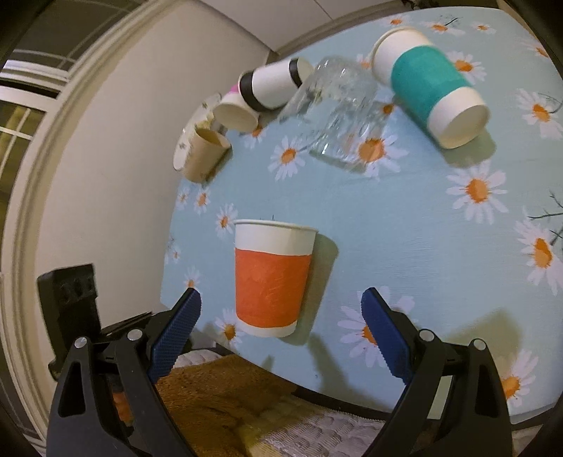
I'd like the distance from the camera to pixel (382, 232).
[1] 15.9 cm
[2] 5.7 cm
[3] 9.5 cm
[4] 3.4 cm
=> 1
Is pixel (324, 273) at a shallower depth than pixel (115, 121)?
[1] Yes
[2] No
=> 1
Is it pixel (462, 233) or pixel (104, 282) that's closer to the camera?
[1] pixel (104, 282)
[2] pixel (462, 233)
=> 2
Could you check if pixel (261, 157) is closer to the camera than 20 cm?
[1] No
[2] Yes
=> 1
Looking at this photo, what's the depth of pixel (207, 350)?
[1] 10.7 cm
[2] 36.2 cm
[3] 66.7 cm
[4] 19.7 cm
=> 3
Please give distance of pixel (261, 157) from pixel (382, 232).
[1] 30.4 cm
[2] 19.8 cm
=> 2
